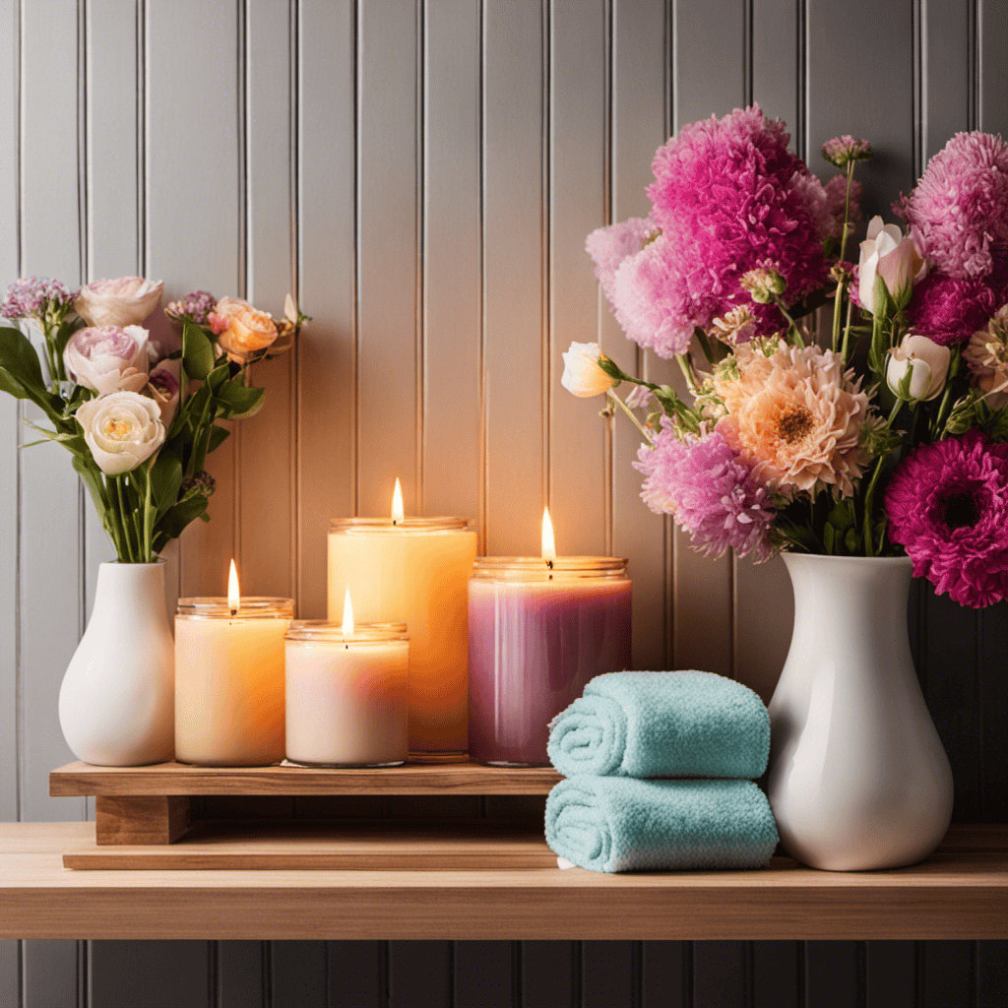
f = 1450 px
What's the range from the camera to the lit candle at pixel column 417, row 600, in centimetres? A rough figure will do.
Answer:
101
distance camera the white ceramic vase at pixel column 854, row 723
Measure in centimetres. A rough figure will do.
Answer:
91
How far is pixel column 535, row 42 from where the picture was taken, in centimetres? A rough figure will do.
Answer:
109
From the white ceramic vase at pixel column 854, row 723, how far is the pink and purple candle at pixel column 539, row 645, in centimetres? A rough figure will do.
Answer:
21
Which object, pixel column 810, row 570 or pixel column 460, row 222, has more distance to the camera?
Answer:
pixel column 460, row 222
